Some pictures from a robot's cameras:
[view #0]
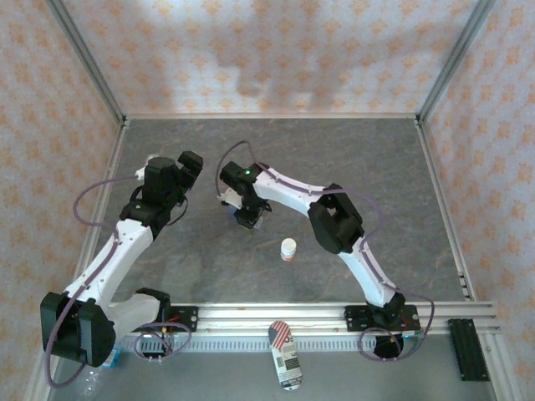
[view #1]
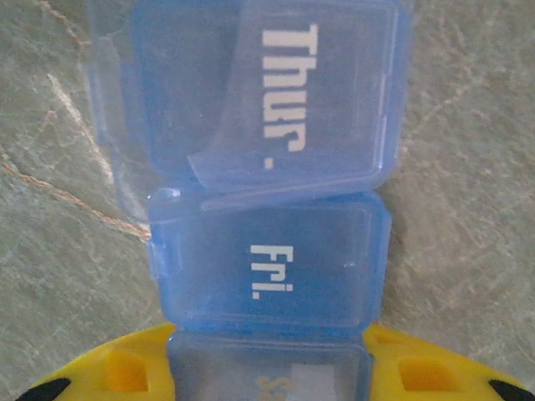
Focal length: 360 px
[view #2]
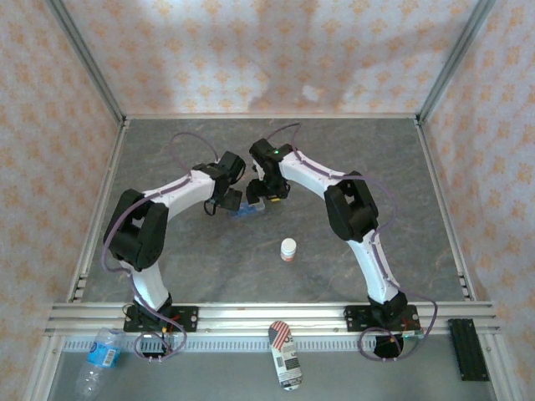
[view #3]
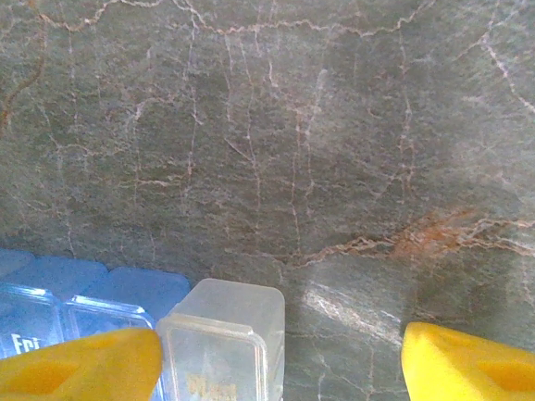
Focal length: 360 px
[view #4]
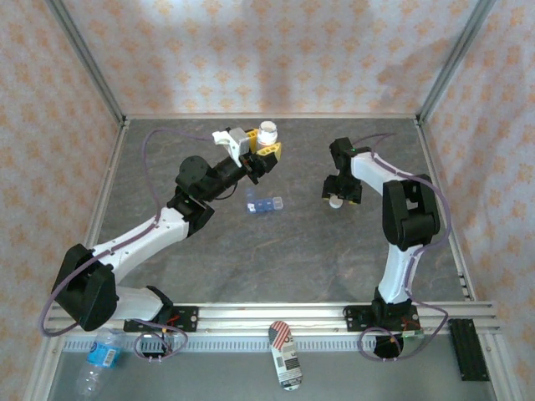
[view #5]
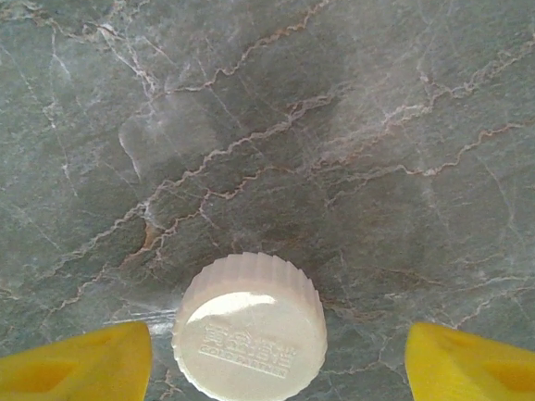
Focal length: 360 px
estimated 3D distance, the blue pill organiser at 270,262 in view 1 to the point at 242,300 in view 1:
10 millimeters
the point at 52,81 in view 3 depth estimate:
101 millimeters
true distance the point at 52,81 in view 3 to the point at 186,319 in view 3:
75 millimeters
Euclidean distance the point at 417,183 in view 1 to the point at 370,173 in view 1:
30 millimeters
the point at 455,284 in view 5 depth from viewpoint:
103 millimeters
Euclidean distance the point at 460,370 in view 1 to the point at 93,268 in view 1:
89 millimeters
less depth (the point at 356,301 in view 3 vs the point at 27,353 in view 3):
the point at 27,353 in view 3
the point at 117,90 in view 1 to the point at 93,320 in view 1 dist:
64 millimeters
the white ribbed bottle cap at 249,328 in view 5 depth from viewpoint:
91 millimeters
